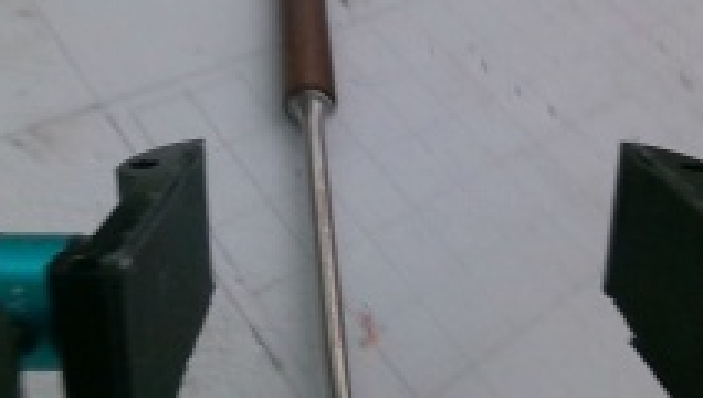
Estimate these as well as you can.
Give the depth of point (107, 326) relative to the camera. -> 71 millimeters
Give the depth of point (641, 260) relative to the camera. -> 98 millimeters
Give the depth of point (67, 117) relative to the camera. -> 216 millimeters
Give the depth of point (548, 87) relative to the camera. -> 277 millimeters
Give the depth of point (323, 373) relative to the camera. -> 188 millimeters
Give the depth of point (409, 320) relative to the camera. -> 203 millimeters
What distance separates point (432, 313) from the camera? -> 206 millimeters
